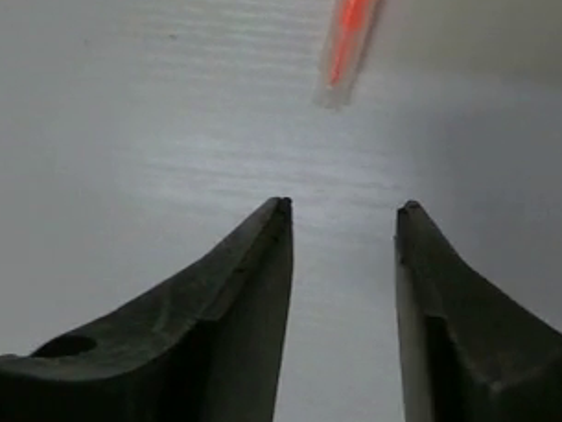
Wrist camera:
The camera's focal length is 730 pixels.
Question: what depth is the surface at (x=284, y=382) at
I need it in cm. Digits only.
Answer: 23.9

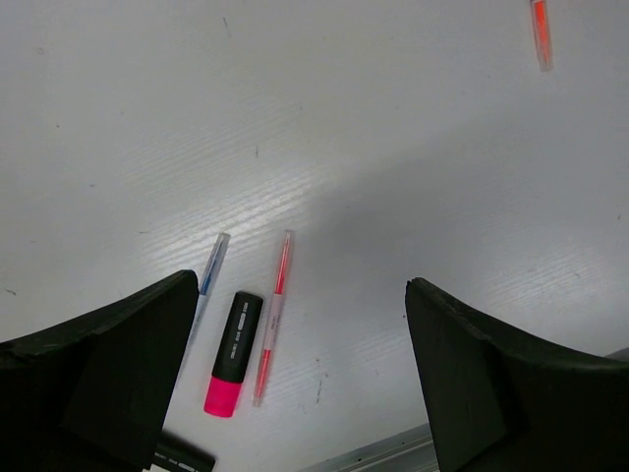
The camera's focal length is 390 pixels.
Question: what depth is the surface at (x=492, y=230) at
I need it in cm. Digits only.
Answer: 32.2

